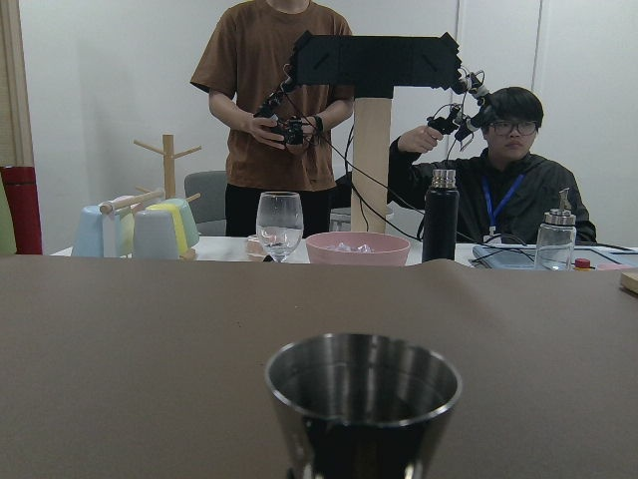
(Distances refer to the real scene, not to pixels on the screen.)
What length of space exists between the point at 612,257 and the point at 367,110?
0.678 metres

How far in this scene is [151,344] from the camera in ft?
1.295

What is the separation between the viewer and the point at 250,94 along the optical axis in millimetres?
1486

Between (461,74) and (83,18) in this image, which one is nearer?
(461,74)

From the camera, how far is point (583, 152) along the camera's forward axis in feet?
8.222

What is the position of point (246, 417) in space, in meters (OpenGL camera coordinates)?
(-0.046, -0.111, -0.294)

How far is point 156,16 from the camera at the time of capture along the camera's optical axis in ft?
7.707

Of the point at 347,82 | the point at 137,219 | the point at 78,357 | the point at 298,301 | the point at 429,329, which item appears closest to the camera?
the point at 78,357

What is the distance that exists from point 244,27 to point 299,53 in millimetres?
373

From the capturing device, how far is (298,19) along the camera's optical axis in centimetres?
144.5

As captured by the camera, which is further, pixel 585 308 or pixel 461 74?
pixel 461 74

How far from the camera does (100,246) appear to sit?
2.404 feet

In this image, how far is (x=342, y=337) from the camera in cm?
13.1

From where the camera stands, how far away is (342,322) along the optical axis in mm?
452

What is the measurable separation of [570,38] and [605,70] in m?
0.254

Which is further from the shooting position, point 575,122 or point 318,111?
point 575,122

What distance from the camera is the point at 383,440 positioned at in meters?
0.096

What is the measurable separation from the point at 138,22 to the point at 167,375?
97.78 inches

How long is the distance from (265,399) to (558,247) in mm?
661

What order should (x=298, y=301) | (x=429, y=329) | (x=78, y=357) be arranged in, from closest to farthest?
(x=78, y=357) → (x=429, y=329) → (x=298, y=301)

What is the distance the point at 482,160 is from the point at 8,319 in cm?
153.5

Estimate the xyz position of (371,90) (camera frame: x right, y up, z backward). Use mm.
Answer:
(132, 389, -1189)

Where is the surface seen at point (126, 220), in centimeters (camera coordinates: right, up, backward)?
(-33.1, 3.8, -79.2)
